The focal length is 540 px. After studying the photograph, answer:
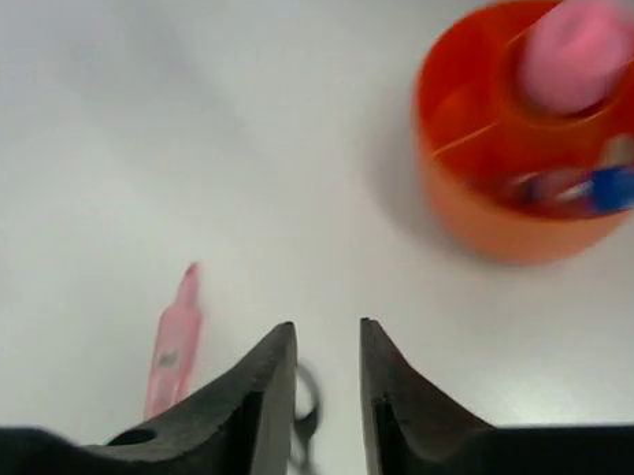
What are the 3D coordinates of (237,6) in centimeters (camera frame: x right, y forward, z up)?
(-6.8, 47.7, 19.8)

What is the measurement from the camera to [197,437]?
0.236 ft

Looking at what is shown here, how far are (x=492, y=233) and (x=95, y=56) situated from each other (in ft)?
1.228

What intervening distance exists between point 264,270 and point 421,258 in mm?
110

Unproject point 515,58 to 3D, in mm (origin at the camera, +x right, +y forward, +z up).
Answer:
(102, 276, 92)

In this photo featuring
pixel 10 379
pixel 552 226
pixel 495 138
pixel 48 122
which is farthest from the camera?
pixel 48 122

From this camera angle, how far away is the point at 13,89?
0.486 meters

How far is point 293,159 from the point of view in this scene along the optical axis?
41.4cm

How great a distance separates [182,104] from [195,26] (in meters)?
0.078

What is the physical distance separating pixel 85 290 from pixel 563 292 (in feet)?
1.106

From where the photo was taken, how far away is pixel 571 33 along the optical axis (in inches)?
9.12

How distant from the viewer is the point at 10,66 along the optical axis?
0.496 m

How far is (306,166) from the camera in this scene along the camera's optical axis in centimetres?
41.0

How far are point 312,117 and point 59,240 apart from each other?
216mm

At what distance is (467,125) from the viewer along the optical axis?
32.8 centimetres

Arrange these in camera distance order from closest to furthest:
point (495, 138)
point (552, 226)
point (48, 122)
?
1. point (552, 226)
2. point (495, 138)
3. point (48, 122)

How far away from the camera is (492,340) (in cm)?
34.2

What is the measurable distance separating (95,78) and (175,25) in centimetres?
8.3

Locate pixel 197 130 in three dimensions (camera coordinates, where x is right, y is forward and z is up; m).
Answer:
(-0.094, 0.438, 0.084)

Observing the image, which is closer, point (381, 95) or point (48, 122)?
point (381, 95)

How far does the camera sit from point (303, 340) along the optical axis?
36.3 cm

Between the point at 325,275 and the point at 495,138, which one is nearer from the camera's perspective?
the point at 495,138

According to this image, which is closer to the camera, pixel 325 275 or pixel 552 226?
pixel 552 226
